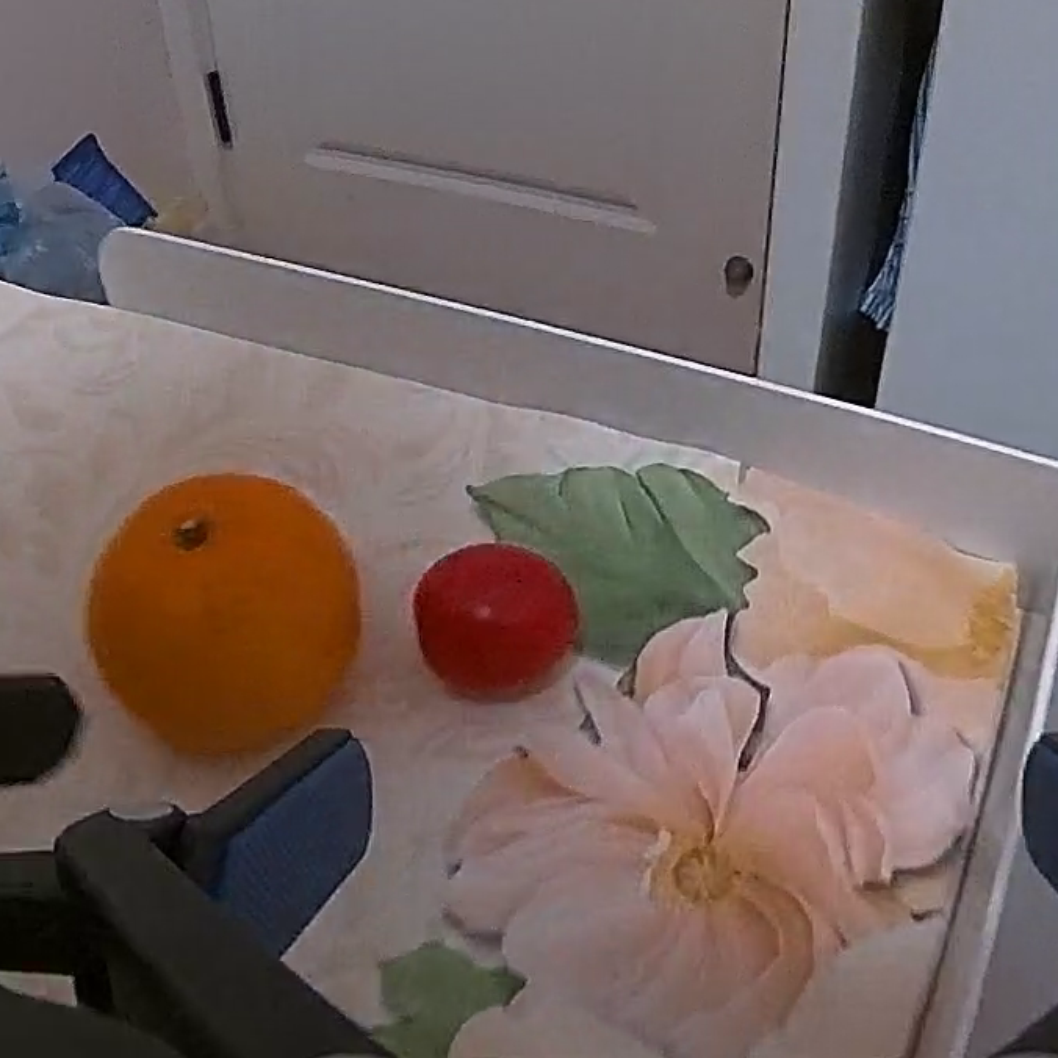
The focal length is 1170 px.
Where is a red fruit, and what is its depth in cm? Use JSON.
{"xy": [495, 614], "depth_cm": 23.3}
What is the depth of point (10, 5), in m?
1.11
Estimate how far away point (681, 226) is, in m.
1.34
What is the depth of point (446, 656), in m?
0.24
